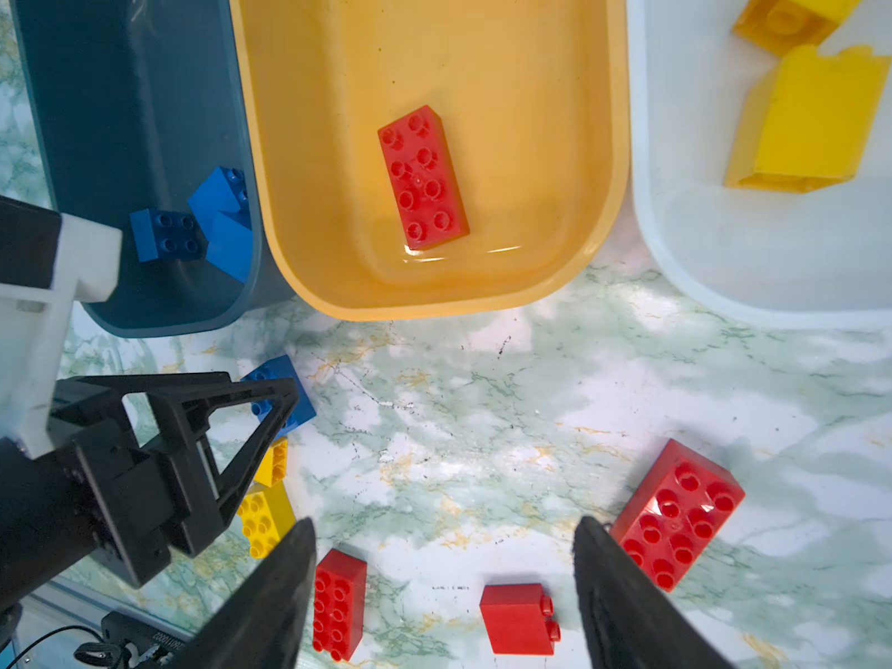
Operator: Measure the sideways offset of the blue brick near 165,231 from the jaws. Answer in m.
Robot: left: 0.193 m
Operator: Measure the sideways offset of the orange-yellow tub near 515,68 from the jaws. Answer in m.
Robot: right: 0.042 m
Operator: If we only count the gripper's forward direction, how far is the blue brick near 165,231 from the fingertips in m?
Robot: 0.208 m
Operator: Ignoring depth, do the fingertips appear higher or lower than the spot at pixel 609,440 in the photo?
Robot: lower
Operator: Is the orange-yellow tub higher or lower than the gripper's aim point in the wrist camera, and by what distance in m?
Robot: up: 0.113 m
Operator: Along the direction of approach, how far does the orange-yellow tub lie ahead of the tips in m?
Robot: 0.171 m
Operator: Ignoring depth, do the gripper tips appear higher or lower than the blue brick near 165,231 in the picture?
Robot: lower
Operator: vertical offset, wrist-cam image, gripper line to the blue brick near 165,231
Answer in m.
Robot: up: 0.025 m
